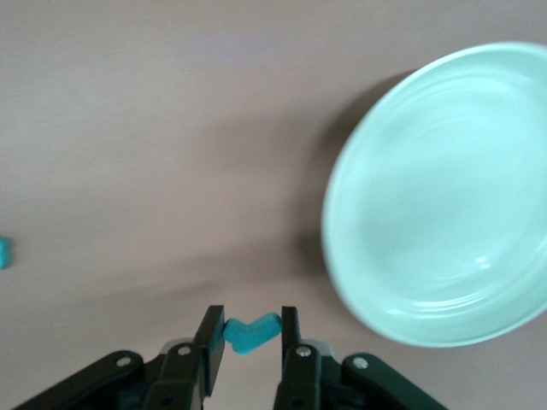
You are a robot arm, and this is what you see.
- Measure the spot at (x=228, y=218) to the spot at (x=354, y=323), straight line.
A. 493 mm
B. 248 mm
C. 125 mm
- C. 125 mm
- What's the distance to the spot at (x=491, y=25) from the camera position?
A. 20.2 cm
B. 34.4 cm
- A. 20.2 cm
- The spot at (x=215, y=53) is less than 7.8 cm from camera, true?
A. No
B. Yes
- A. No
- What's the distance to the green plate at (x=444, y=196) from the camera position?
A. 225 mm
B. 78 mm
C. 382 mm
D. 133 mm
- A. 225 mm
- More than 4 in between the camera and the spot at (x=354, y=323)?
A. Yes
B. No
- A. Yes
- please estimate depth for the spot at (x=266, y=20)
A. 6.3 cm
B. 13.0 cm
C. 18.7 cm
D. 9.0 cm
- C. 18.7 cm
